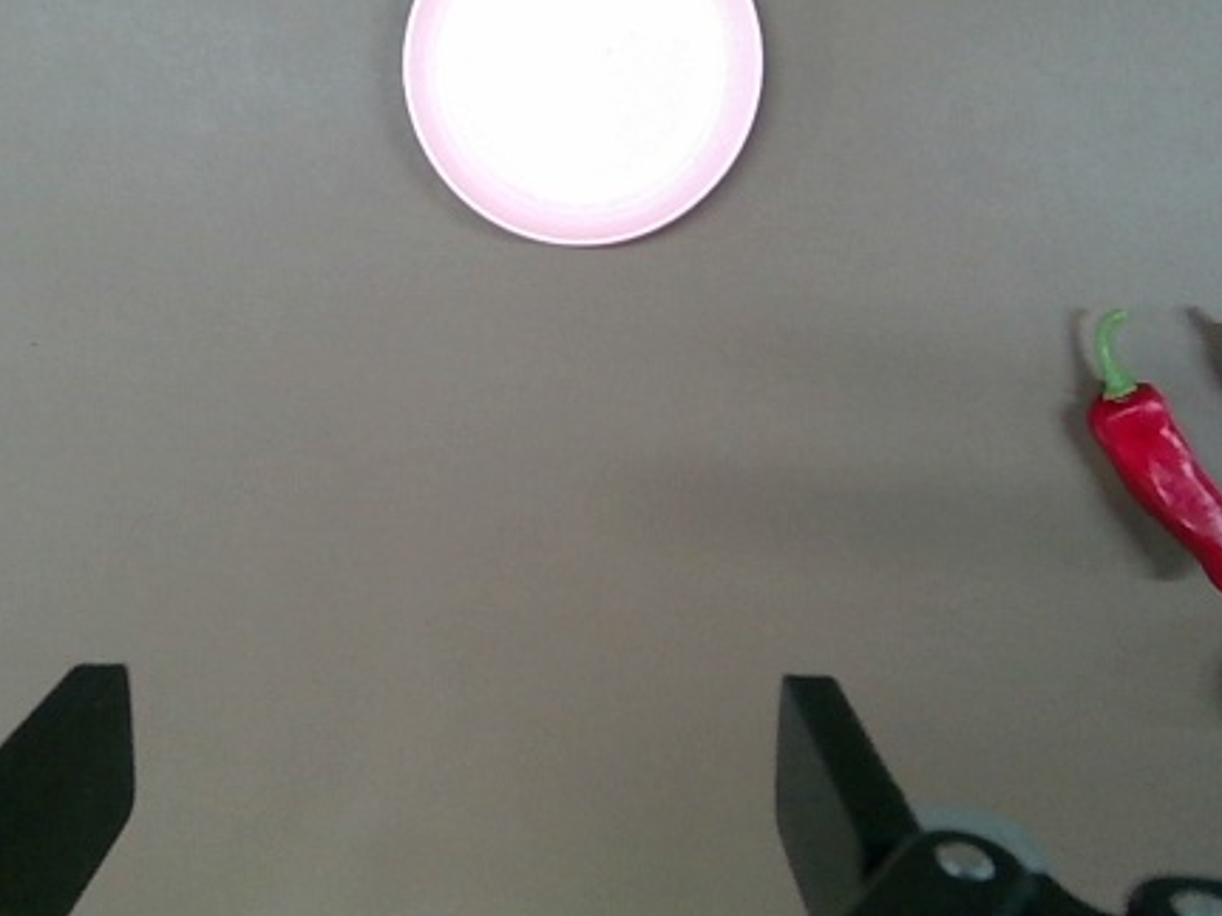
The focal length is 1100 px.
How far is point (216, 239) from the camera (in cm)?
65.4
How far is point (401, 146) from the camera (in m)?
0.642
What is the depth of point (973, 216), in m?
0.636
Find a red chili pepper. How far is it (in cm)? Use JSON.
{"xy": [1135, 432], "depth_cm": 61.7}
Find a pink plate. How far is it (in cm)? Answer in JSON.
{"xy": [582, 49], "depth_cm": 62.3}
